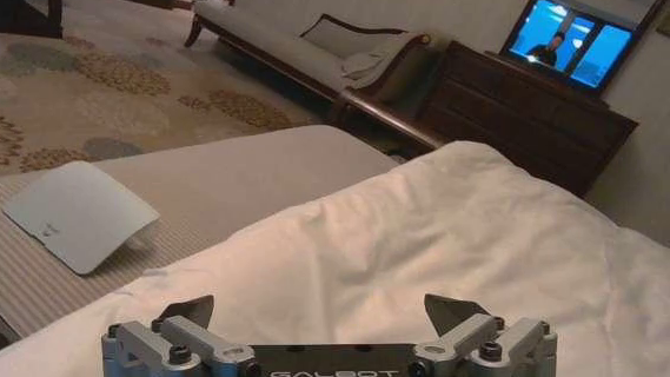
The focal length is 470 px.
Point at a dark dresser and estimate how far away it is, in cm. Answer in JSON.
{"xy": [561, 133], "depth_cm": 271.6}
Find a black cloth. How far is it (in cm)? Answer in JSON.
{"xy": [545, 55], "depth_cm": 304.8}
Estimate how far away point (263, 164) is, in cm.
122.4
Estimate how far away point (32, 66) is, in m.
2.243
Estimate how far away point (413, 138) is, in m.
1.718
